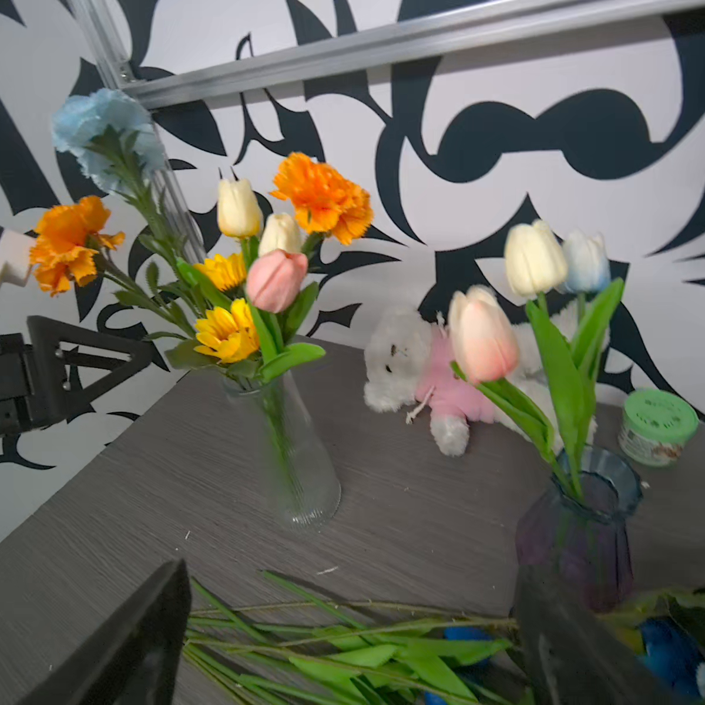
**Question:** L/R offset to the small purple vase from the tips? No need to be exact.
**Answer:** right by 0.15 meters

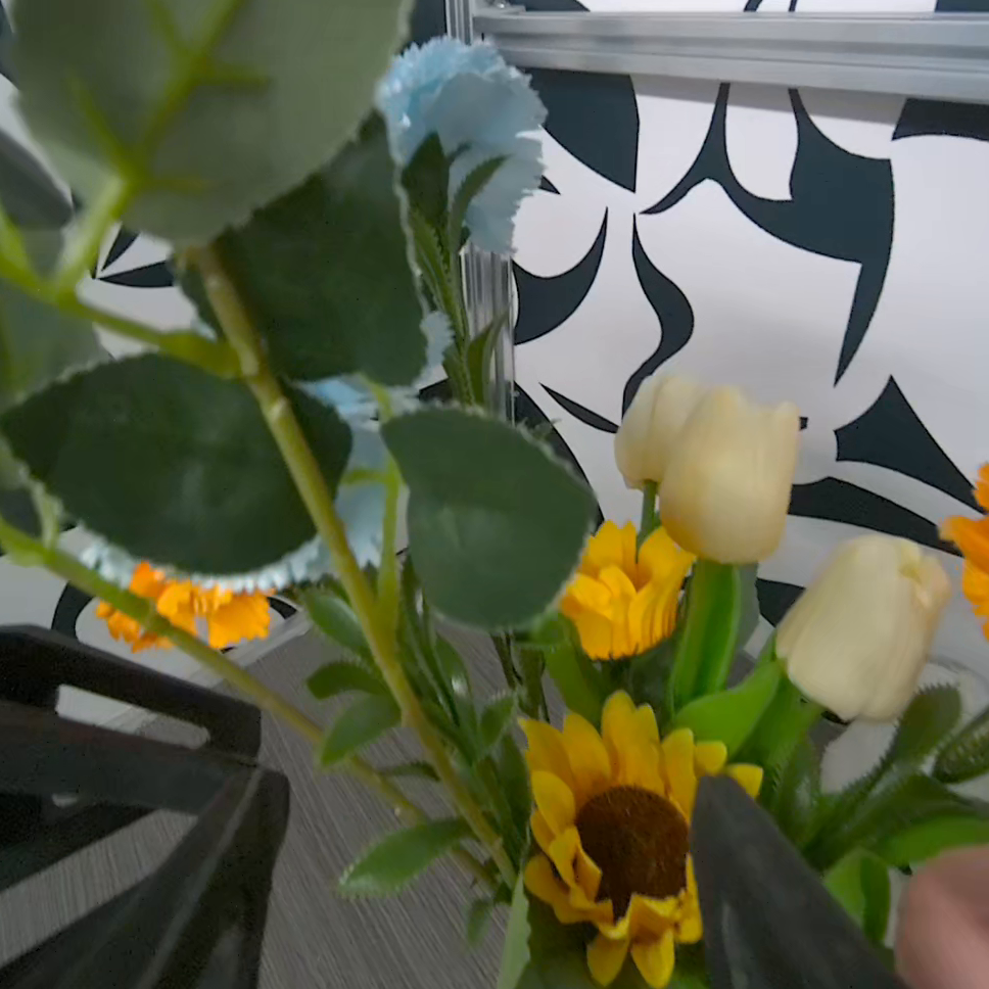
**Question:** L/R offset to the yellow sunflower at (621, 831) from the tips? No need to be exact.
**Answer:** right by 0.03 meters

